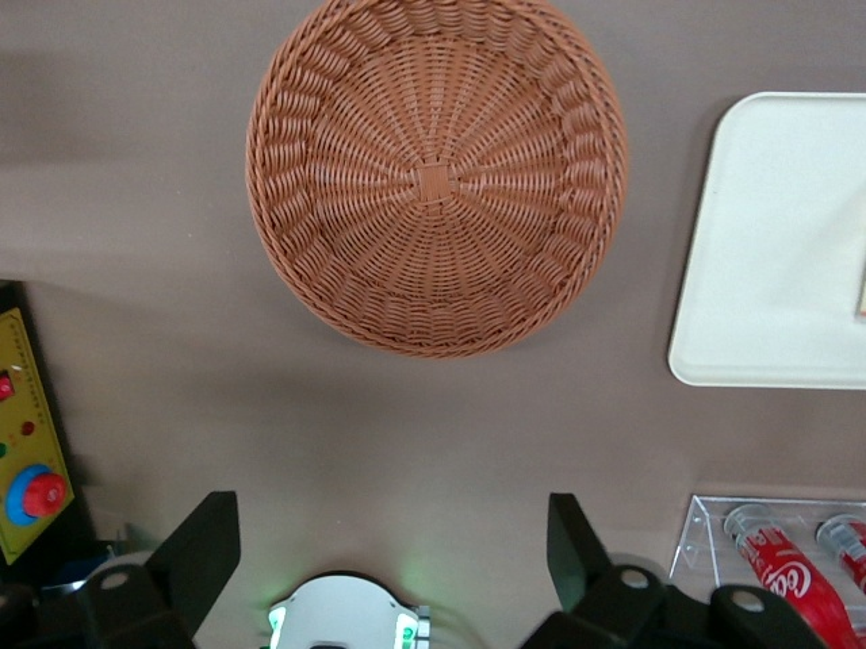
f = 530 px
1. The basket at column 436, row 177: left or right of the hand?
Right.
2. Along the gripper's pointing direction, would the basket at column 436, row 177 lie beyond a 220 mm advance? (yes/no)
Yes.
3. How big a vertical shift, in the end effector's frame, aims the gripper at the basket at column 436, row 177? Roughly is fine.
Up 133 mm.
